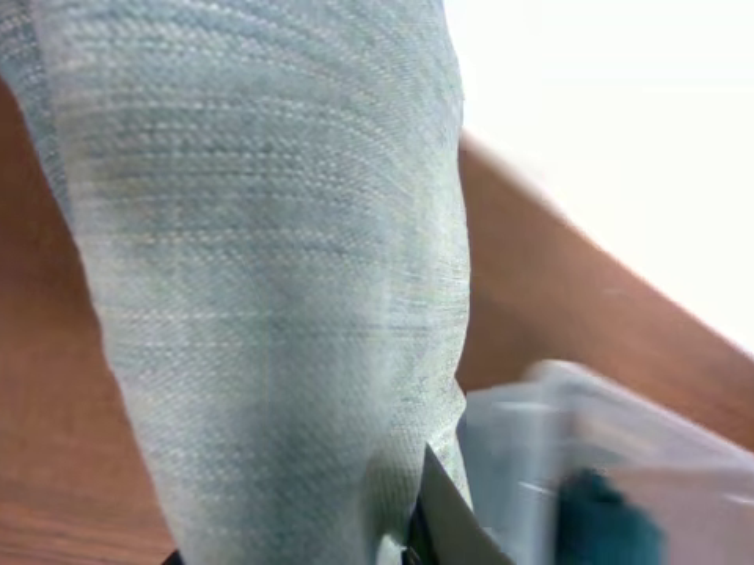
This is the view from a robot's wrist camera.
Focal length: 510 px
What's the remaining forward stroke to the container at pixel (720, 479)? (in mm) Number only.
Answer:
224
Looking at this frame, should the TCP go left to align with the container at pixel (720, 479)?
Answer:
nope
